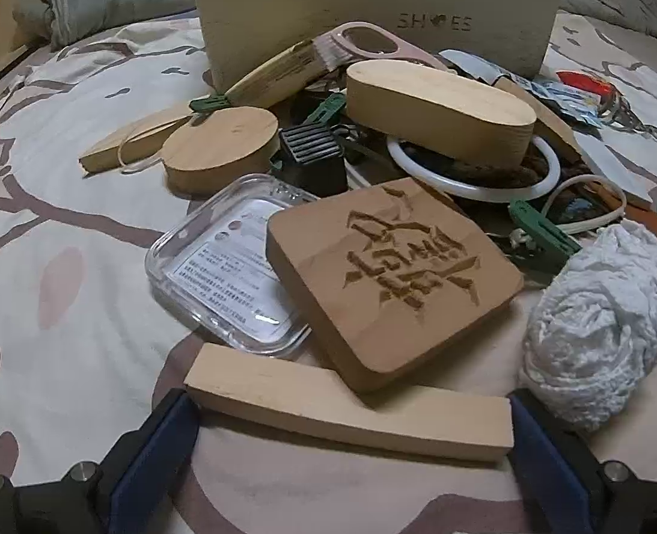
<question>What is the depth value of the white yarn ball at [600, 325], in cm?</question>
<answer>That's 7.5 cm.</answer>
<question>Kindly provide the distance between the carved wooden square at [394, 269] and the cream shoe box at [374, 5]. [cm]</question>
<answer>That's roughly 22.9 cm.</answer>
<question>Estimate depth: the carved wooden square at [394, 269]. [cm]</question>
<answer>Roughly 11.2 cm.</answer>
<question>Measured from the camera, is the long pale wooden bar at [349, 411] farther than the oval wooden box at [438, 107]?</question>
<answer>nope</answer>
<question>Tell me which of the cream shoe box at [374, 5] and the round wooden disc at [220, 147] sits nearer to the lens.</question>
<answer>The round wooden disc, it seems.</answer>
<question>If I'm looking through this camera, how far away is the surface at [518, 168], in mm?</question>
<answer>The surface at [518, 168] sits about 129 mm away.</answer>
